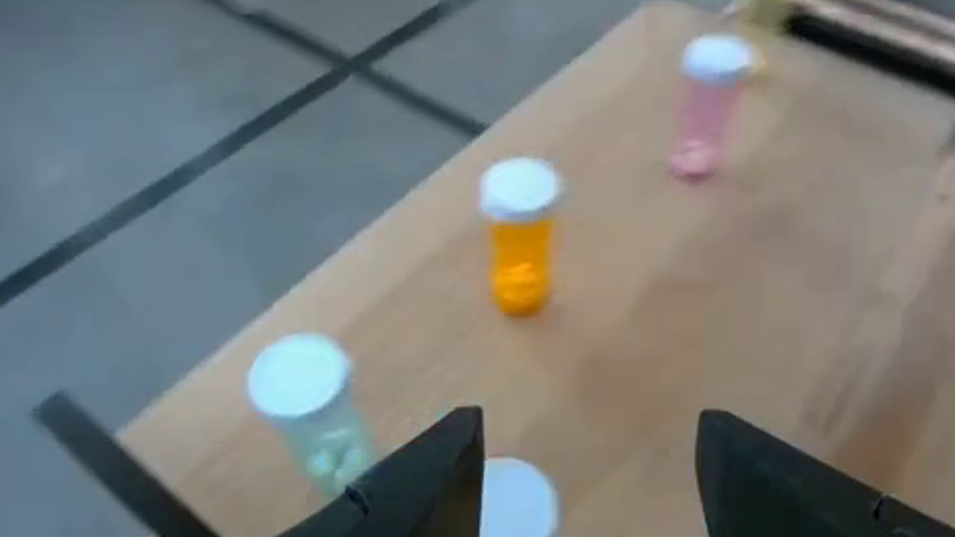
For a straight-on approach to the white cap at column 521, row 182, shift the end effector 0.018 meters to the left and 0.023 meters up.
For a straight-on approach to the pink bottle at column 718, row 54, shift the end effector 0.063 meters to the right and 0.067 meters up.
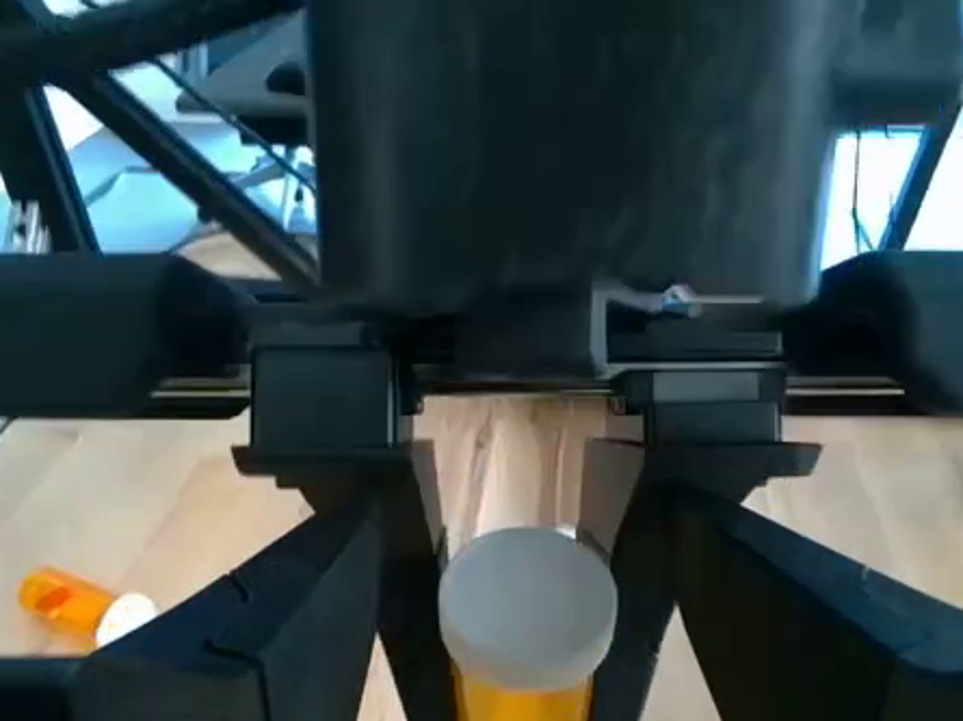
For a straight-on approach to the yellow-orange bottle at column 529, row 594, shift the end effector 0.002 meters to the left and 0.007 meters down.
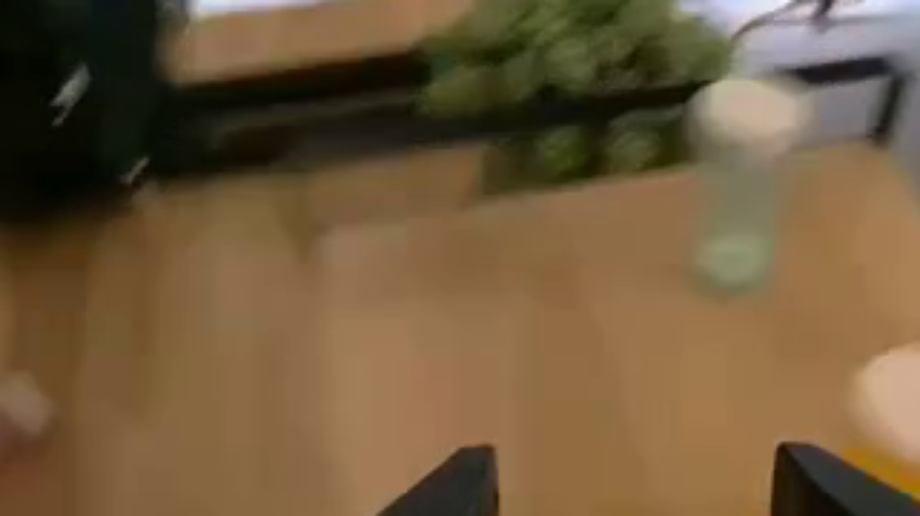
For a straight-on approach to the plant at column 574, row 30, shift the end effector 0.006 meters to the left and 0.032 meters up.
